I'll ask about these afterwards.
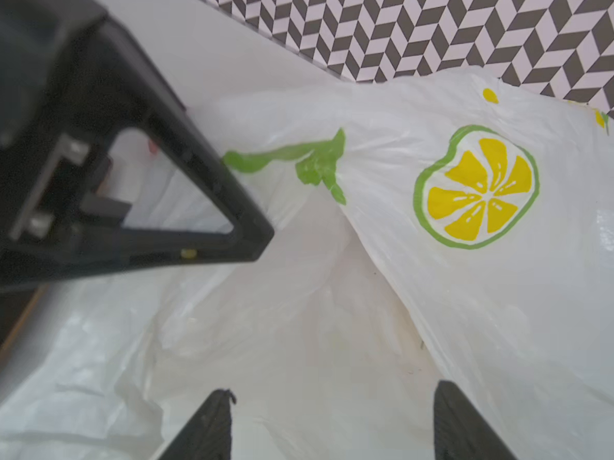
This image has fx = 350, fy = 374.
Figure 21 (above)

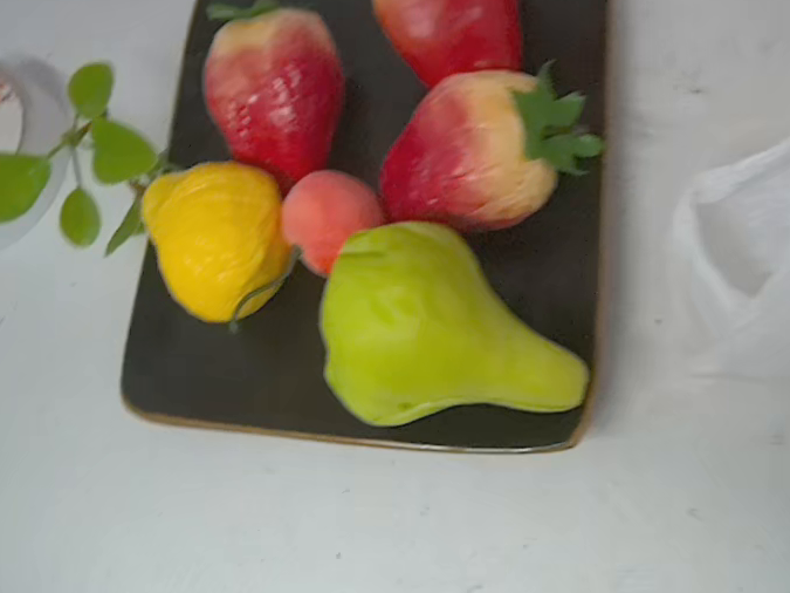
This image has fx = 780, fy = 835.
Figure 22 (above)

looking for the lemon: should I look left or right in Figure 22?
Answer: Left.
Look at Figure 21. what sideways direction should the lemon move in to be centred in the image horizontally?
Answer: Left.
